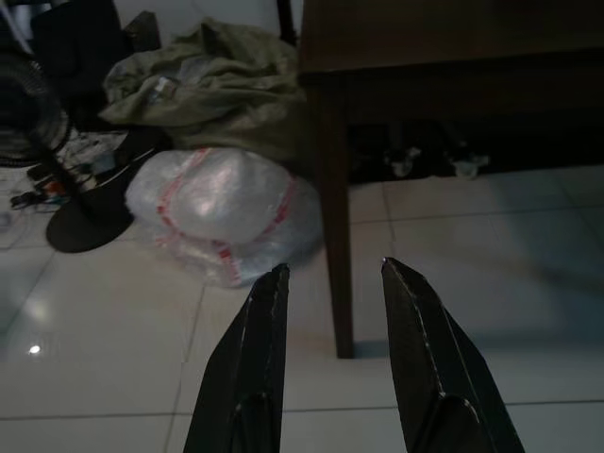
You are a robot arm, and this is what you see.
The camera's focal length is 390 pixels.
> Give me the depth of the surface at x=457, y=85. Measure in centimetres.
The surface at x=457, y=85 sits about 39.4cm away.
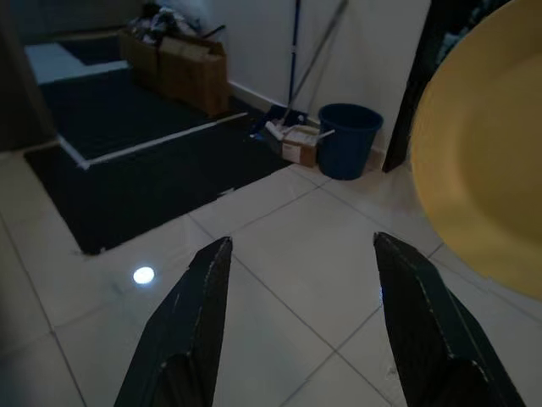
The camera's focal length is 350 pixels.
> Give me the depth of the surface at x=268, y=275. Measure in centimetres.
The surface at x=268, y=275 sits about 108.4cm away.
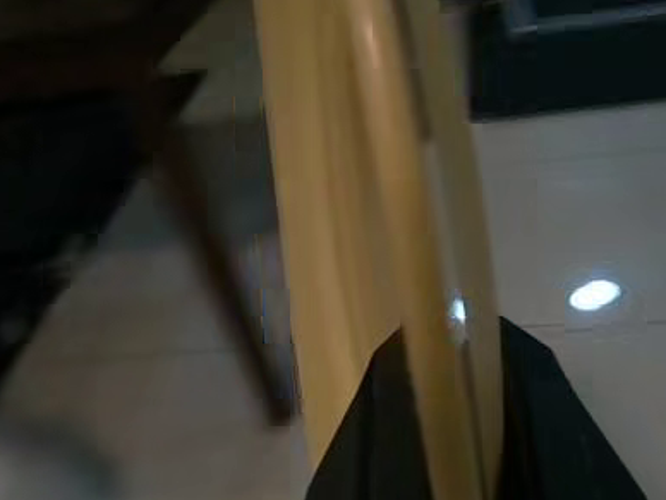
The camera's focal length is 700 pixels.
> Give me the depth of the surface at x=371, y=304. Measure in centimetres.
The surface at x=371, y=304 sits about 16.8cm away.
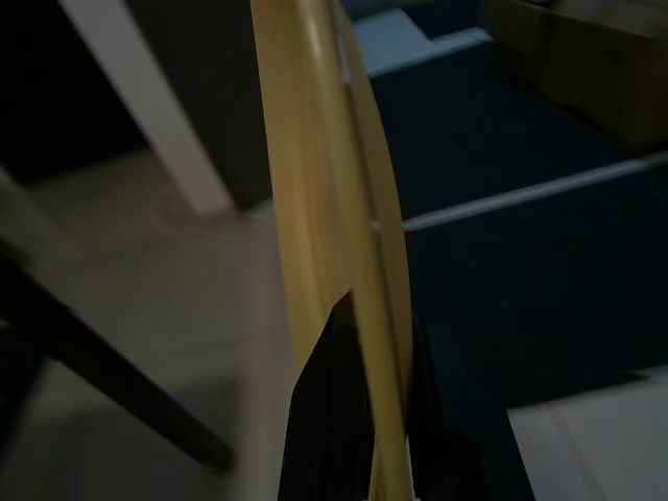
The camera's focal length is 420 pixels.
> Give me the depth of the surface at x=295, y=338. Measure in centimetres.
The surface at x=295, y=338 sits about 19.0cm away.
